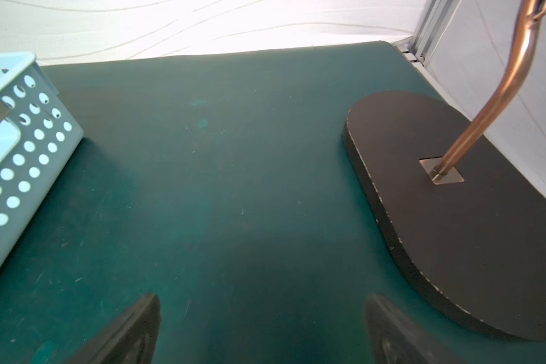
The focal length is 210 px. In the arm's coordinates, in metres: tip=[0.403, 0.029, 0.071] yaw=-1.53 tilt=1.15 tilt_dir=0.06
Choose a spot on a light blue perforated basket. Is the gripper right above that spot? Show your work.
Light blue perforated basket: pixel (13, 158)
Where the gripper would land: (263, 328)
Offset right in the picture: about -0.203 m
Offset up in the picture: about 0.101 m
Picture right, in the arm's axes = (cos(yaw), sin(yaw)) = (cos(-1.53), sin(-1.53)) = (0.041, -0.999)
Picture up, in the arm's axes = (-sin(yaw), cos(yaw)) = (0.999, 0.041)
Move = offset right * picture right + offset up * picture up = -0.203 * (0.041, -0.999) + 0.101 * (0.999, 0.041) = (0.093, 0.207) m
Goal = tip + move = (0.403, 0.029) + (0.093, 0.207) = (0.496, 0.236) m
Distance to move = sqrt(0.093^2 + 0.207^2) = 0.227 m
Lined up (within 0.02 m)? 0.227 >= 0.02, so no
